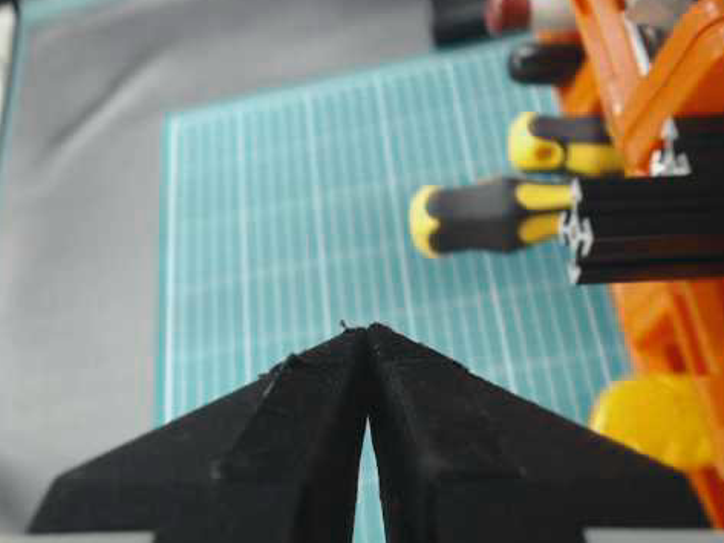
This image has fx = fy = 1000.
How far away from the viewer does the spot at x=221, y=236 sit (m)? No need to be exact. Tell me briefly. The spot at x=221, y=236 sits 0.62m from the camera.
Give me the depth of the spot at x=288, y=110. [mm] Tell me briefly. Looking through the camera, the spot at x=288, y=110 is about 663mm away.
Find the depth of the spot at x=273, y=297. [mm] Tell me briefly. The spot at x=273, y=297 has a depth from the camera of 584mm.
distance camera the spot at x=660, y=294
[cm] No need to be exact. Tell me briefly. Looking through the camera, the spot at x=660, y=294 is about 33cm away.
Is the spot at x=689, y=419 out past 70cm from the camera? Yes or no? no
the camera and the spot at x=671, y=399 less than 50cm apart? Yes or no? yes
